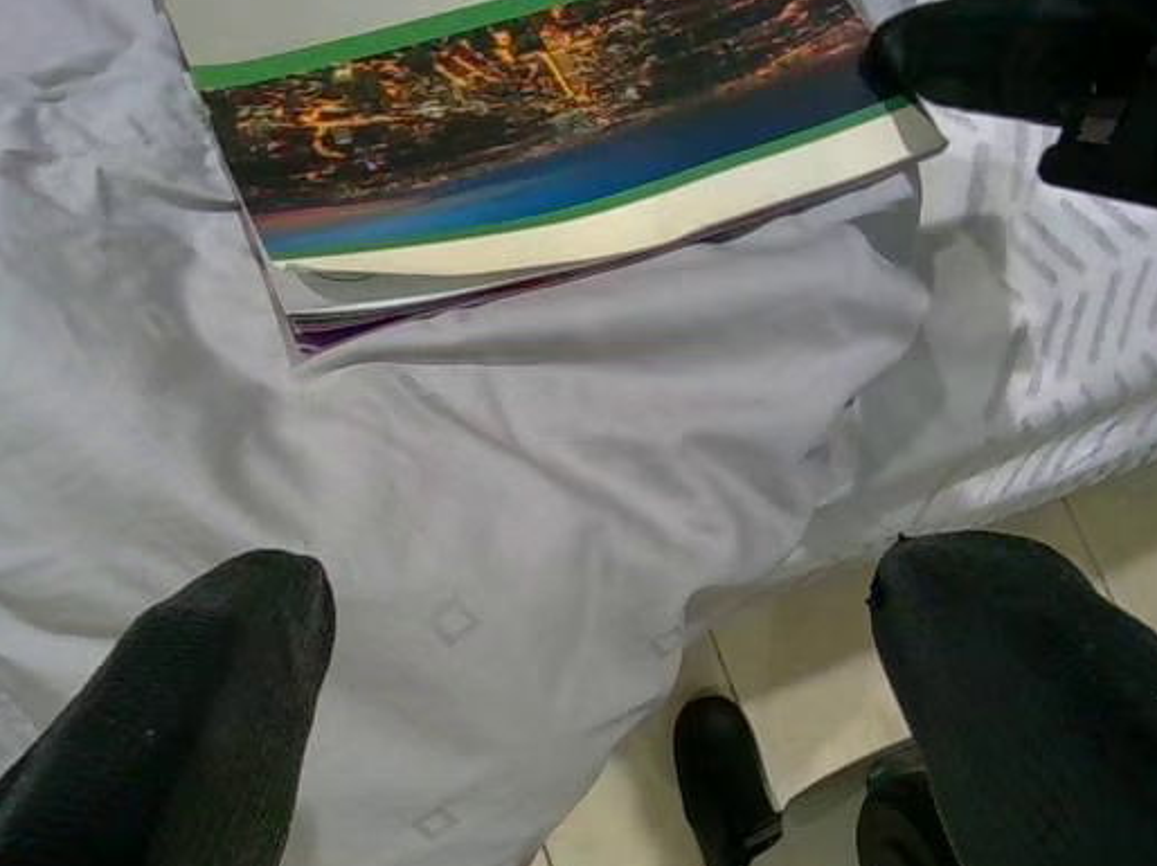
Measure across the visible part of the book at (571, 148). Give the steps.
True size ≈ 21.3 cm
Endpoints: (223, 148), (937, 148)
Size in pixels = 937 - 223 = 714 px
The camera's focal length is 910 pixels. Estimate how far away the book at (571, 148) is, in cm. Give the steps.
Distance from the camera = focal length × true size / size in pixels = 910 × 21.3 / 714 = 27.1 cm
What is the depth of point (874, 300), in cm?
26.6
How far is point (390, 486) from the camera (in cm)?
23.1
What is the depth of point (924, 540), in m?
0.098
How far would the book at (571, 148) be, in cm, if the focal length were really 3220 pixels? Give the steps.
Distance from the camera = focal length × true size / size in pixels = 3220 × 21.3 / 714 = 96.1 cm
